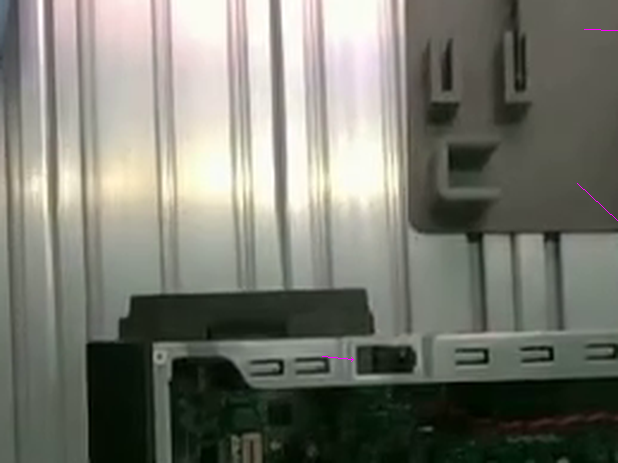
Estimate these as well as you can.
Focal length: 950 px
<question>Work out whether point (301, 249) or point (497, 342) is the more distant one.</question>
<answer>Point (301, 249)</answer>
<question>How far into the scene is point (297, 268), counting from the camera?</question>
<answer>19.4 inches</answer>
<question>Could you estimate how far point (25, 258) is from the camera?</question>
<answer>19.5 inches</answer>
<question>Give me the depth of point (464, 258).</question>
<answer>19.4 inches</answer>
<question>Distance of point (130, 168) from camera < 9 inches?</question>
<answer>No</answer>
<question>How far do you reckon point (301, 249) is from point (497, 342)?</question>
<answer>7.5 inches</answer>
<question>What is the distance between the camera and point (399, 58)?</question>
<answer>20.0 inches</answer>
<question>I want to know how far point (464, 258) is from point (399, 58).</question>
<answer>4.3 inches</answer>
